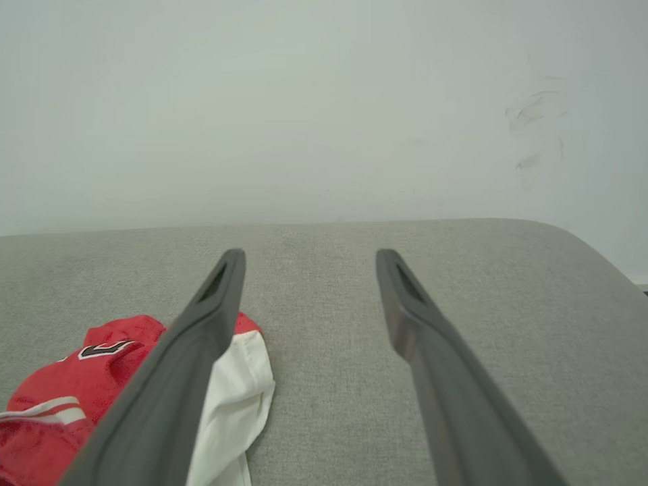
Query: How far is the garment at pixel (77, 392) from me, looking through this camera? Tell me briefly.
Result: 8.2 inches from the camera.
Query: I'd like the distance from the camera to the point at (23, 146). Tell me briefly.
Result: Close to 24.6 inches.
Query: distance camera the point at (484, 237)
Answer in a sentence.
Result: It's roughly 18.0 inches from the lens.
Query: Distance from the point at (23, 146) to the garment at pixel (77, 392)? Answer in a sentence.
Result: My estimate is 27.0 inches.
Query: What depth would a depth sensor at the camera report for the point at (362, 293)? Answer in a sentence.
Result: The depth is 14.0 inches.
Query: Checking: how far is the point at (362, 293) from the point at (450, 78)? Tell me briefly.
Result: Close to 16.4 inches.
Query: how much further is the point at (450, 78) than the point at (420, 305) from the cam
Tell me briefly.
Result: Close to 18.4 inches.
